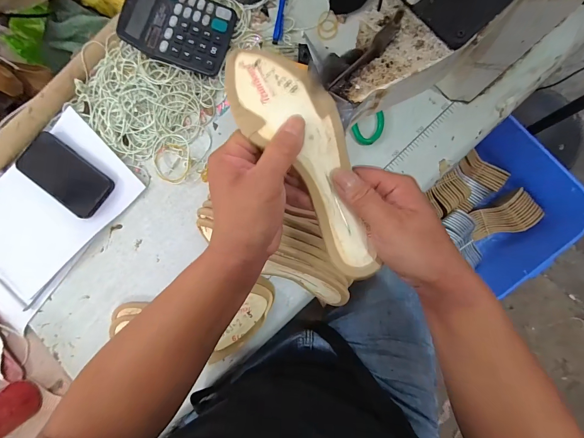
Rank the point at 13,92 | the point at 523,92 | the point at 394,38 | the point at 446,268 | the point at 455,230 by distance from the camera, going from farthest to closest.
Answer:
the point at 455,230, the point at 13,92, the point at 523,92, the point at 394,38, the point at 446,268

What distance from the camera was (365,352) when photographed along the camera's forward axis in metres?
0.461

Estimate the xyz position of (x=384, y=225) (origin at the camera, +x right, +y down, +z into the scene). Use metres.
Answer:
(0.076, 0.006, 0.240)

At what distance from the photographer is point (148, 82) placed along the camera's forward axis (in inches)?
17.54

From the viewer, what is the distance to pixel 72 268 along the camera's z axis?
1.531 feet

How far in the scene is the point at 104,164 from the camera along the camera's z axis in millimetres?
459

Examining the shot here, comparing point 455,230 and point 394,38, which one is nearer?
point 394,38

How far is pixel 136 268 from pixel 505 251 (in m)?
1.136

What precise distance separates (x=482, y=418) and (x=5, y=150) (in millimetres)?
730

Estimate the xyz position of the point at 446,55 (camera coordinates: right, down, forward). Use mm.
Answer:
(135, -143, 256)

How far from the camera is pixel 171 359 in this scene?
0.827 feet

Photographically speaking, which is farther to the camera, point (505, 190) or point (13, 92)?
point (505, 190)

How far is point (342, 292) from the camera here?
1.322ft

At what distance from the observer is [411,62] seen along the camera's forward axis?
258 millimetres

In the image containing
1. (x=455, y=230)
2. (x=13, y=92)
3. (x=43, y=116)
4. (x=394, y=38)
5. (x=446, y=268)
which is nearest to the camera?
(x=446, y=268)

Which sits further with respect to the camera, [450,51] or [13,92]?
[13,92]

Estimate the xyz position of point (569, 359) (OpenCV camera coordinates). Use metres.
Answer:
(0.970, 0.491, 1.025)

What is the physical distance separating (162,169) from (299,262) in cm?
26.3

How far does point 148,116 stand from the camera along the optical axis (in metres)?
0.454

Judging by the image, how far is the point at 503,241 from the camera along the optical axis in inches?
41.10

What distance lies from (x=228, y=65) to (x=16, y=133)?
16.56 inches

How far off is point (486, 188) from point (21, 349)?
1.291 meters

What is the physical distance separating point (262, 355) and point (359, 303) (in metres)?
0.183
